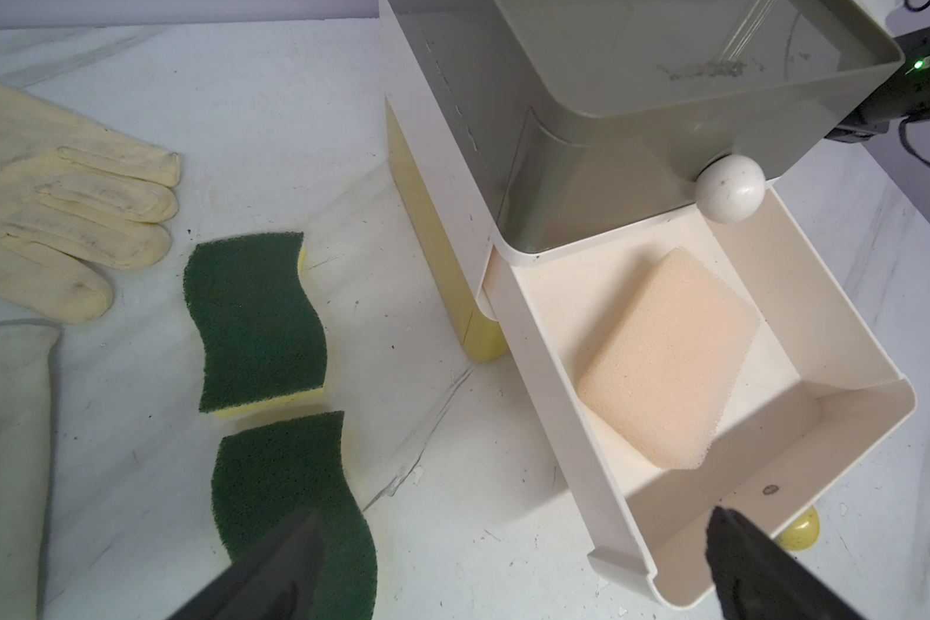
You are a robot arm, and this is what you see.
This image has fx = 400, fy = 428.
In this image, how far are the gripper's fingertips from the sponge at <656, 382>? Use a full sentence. The sponge at <656, 382> is located 14.9 centimetres from the end effector's fingertips.
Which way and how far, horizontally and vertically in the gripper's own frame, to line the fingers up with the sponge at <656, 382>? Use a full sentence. To line the gripper up with the sponge at <656, 382> in its own frame, it should move 7.7 centimetres right and 4.8 centimetres down.
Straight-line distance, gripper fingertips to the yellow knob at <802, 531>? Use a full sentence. The straight-line distance between the gripper tips and the yellow knob at <802, 531> is 18.9 centimetres.
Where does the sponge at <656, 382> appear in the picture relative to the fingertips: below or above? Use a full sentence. In the picture, the sponge at <656, 382> is above the fingertips.
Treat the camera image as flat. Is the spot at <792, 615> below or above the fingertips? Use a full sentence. In the camera image, the spot at <792, 615> is below the fingertips.
